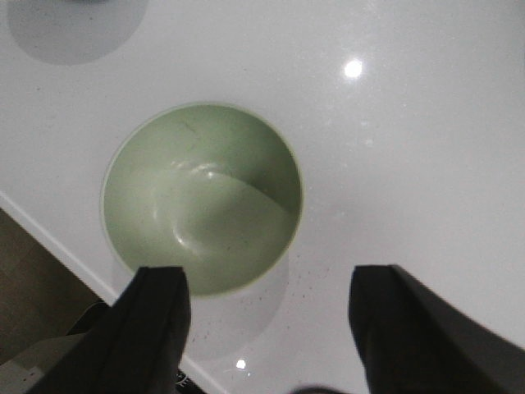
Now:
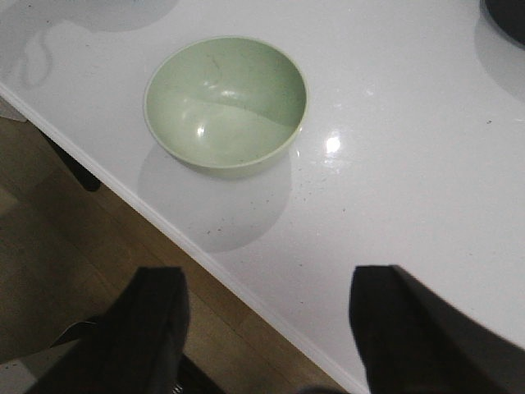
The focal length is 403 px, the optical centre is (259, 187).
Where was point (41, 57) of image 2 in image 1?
out of view
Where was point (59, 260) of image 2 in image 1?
hidden
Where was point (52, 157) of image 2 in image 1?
hidden
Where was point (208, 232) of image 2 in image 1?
[193, 337]
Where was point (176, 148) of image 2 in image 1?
[148, 243]
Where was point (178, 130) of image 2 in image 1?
[150, 215]
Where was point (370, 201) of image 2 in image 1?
hidden
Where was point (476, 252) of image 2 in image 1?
hidden
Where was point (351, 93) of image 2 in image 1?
[363, 142]
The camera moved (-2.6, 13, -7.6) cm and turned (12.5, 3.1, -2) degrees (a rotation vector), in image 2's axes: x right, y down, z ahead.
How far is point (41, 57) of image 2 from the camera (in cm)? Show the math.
In image 1: out of view, so can't triangulate
Estimated depth ≈ 42.6 cm
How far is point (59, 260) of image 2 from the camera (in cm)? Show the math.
In image 1: hidden, so can't triangulate
Estimated depth ≈ 109.7 cm
